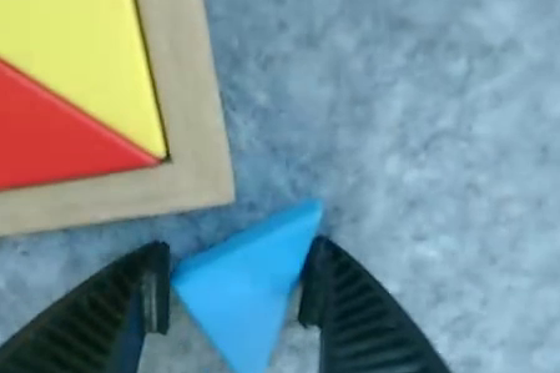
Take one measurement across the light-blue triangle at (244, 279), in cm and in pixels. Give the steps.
Physical span ≈ 2.2 cm
Endpoints: (186, 258), (288, 296)
Span in pixels = √((288 − 186)² + (296 − 258)²) = 109 px
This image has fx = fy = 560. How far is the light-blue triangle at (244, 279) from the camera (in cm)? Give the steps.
Distance from the camera = focal length × physical span ÷ span in pixels = 560 × 2.2 ÷ 109 = 11.3 cm
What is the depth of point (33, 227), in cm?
10.5
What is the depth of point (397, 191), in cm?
11.0
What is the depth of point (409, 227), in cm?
11.3
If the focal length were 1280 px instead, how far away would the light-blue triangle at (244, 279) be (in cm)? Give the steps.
Distance from the camera = focal length × physical span ÷ span in pixels = 1280 × 2.2 ÷ 109 = 25.8 cm
